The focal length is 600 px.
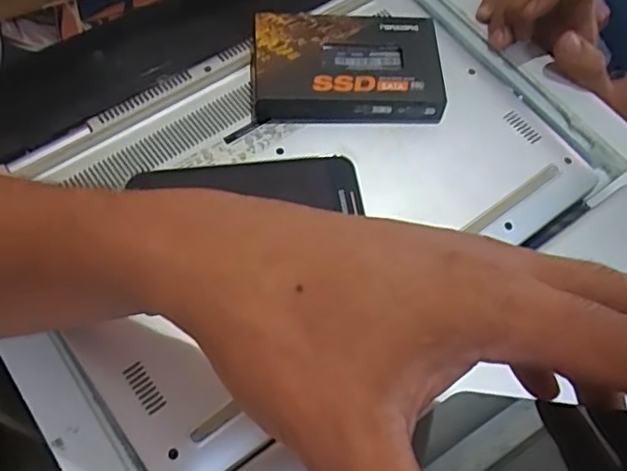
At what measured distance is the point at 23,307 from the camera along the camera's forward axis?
230mm

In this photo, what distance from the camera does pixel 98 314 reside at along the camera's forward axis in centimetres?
23.2

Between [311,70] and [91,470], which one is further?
[311,70]

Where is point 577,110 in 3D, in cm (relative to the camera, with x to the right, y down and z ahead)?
(18.2, -8.6, 41.5)

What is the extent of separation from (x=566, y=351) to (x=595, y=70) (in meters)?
0.313

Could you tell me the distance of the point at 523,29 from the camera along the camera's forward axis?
0.418 meters

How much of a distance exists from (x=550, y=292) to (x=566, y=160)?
236 millimetres

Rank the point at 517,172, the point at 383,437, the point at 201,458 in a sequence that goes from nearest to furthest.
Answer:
the point at 383,437
the point at 201,458
the point at 517,172

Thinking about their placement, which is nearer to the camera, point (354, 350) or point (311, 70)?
point (354, 350)

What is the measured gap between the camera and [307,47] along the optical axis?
370 millimetres

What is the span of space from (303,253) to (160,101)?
231 millimetres

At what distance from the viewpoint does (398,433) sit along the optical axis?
0.154 metres

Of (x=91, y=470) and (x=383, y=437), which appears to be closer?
(x=383, y=437)

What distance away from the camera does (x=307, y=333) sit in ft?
0.528

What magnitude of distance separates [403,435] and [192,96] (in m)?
0.272

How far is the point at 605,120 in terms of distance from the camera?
1.348 feet

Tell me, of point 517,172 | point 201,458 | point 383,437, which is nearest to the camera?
point 383,437

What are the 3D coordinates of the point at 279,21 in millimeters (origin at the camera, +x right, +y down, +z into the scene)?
(-21, -132, 371)

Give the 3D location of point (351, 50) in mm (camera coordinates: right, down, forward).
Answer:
(23, -114, 372)

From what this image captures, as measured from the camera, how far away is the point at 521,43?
435 mm

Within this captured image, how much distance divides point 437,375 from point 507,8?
0.344 metres

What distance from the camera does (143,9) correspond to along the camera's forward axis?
0.421 m
